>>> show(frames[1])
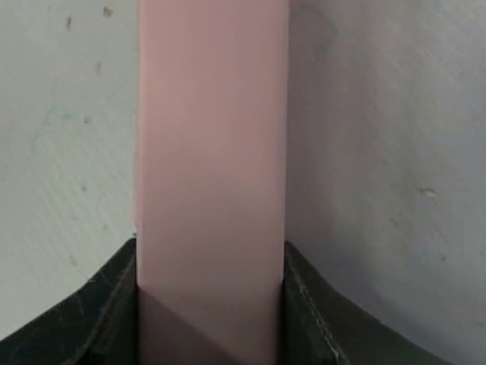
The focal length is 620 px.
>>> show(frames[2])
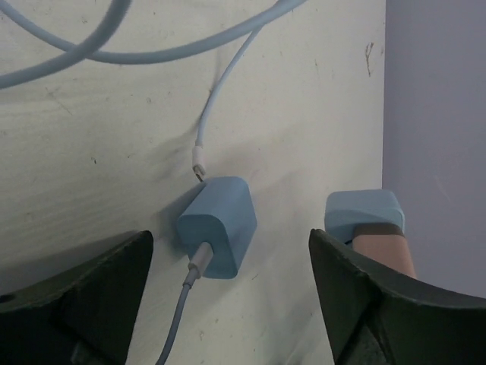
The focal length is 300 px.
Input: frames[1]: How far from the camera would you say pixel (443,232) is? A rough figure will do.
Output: 5 in
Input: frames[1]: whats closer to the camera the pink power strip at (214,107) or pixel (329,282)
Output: The pink power strip at (214,107)
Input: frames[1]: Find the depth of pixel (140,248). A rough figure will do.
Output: 4 in
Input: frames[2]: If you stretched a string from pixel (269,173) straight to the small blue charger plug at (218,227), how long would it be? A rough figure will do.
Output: 4 in
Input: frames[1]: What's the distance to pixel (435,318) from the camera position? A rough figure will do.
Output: 5 in
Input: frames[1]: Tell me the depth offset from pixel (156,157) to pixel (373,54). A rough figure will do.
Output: 1 in
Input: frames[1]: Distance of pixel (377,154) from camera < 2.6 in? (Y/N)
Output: N
